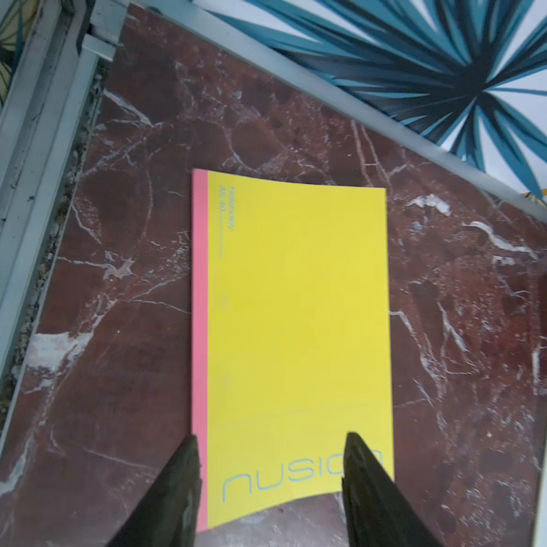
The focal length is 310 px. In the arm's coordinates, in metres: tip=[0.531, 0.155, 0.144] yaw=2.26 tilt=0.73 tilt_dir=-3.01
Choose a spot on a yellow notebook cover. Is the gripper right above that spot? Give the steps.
Yellow notebook cover: pixel (291, 317)
Spot straight below the gripper: (195, 379)
Gap right in the image ≈ 0.066 m
Gap up in the image ≈ 0.036 m
Image right, in the arm's axes = (cos(yaw), sin(yaw)) = (cos(2.26), sin(2.26)) = (-0.636, 0.772)
Image up, in the arm's axes = (-sin(yaw), cos(yaw)) = (-0.772, -0.636)
Move = gap right × image right + gap up × image up = 0.066 × (-0.636, 0.772) + 0.036 × (-0.772, -0.636) = (-0.070, 0.028) m
New position = tip + move = (0.531, 0.155) + (-0.070, 0.028) = (0.461, 0.183) m
Length of the move = √((-0.070)² + 0.028²) = 0.075 m
Lined up (within 0.02 m)? 0.075 ≥ 0.02, so no
